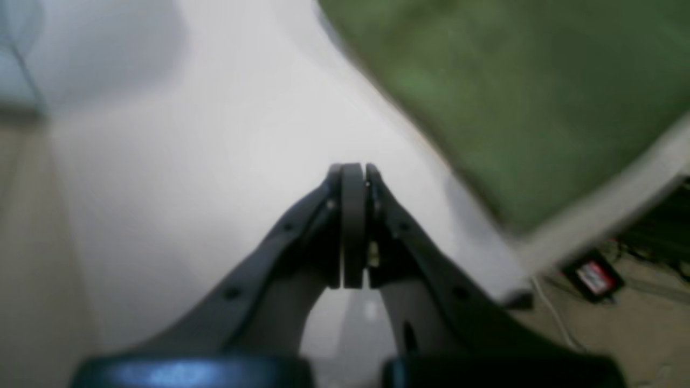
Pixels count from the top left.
how far between the surface at (218, 66) and the surface at (342, 321)
Answer in millimeters. Roughly is fine. Answer in JSON.
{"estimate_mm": 224}
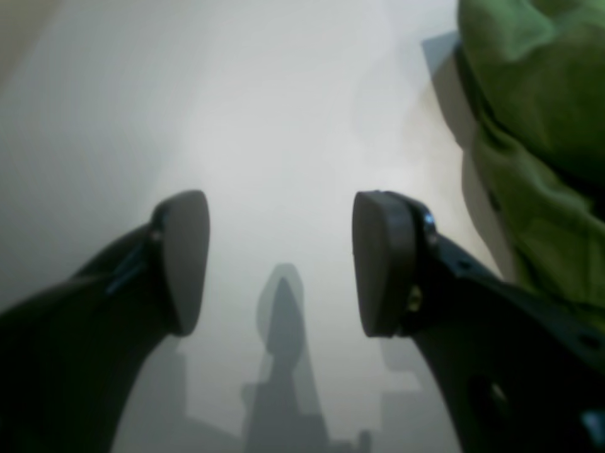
how far between the surface at (476, 219) and the surface at (454, 31)
Answer in millimeters. Roughly is fine. Answer in JSON.
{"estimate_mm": 104}
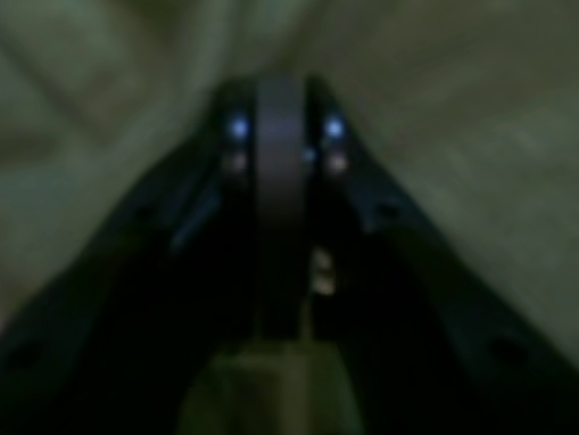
how far between the surface at (495, 311) and the surface at (413, 226)
Answer in millimeters. Roughly is fine. Answer in JSON.
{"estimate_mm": 17}
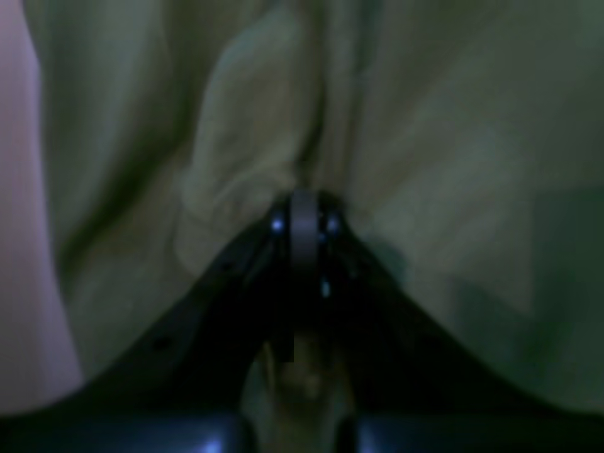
how far between the surface at (67, 91) and the surface at (12, 172)
Answer in millimeters. Roughly is fine. Answer in JSON.
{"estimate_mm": 75}
